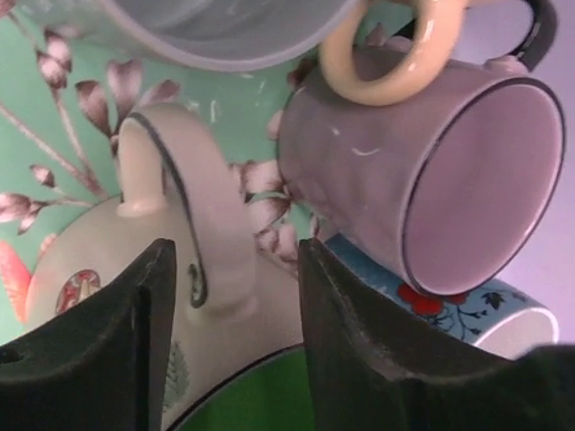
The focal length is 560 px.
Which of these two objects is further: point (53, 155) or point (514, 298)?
point (514, 298)

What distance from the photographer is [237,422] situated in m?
0.148

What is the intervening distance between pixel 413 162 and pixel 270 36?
70mm

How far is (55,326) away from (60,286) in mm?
122

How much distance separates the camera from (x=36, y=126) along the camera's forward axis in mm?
194

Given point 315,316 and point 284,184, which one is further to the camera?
point 284,184

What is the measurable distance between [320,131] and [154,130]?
0.095m

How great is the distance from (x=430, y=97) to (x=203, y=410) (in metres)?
0.125

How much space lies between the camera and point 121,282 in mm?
107

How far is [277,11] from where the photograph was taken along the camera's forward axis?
6.00 inches

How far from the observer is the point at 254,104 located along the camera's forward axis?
0.243 meters

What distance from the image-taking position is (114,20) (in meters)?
0.115

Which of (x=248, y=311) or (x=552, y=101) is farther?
(x=552, y=101)

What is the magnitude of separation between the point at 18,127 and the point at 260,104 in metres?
0.101

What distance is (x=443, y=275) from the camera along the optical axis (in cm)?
23.5

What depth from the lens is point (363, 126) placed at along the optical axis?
20.9 cm

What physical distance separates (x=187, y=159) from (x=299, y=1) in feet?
0.171

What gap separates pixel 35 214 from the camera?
20.7 cm

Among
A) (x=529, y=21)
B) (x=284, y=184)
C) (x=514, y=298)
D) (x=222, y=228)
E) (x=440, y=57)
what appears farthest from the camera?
(x=284, y=184)

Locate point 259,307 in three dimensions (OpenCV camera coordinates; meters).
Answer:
(-0.008, 0.025, 0.155)

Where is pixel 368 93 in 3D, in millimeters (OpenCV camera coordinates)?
(27, -42, 195)

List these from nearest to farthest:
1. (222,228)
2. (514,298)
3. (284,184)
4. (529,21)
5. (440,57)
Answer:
(222,228)
(440,57)
(529,21)
(514,298)
(284,184)

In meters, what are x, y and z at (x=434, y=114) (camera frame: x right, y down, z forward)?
(0.048, -0.034, 0.191)
